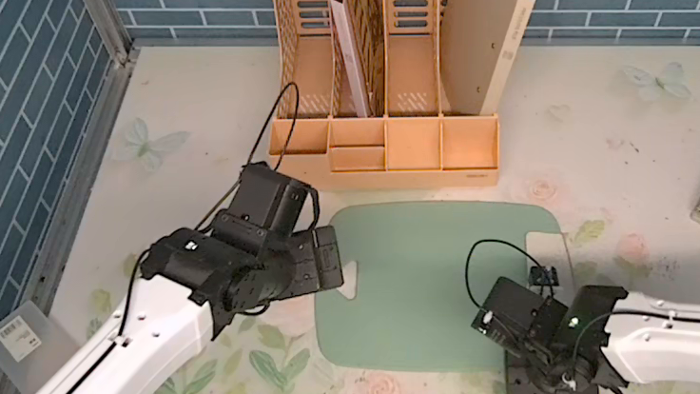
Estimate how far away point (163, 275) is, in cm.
54.7
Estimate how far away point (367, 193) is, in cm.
103.4
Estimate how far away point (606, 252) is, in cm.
98.0
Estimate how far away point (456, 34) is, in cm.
112.7
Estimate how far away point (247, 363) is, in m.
0.880
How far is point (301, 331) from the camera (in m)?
0.905
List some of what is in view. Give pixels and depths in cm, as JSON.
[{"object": "book in organizer", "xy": [356, 19], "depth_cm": 91.1}, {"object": "wooden file organizer", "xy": [359, 45], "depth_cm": 95.2}]
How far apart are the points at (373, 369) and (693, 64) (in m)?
0.756
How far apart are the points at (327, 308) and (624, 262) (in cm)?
41.1
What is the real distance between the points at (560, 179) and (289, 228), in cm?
52.1
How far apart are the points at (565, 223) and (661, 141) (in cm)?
23.1
